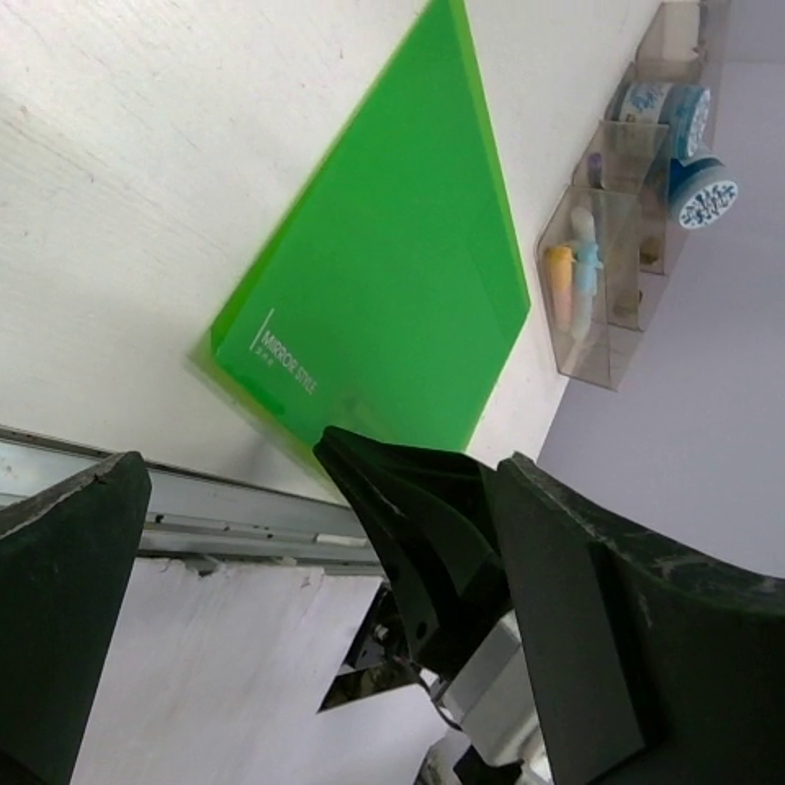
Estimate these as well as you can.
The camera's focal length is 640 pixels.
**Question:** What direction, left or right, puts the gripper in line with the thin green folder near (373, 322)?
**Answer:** Right.

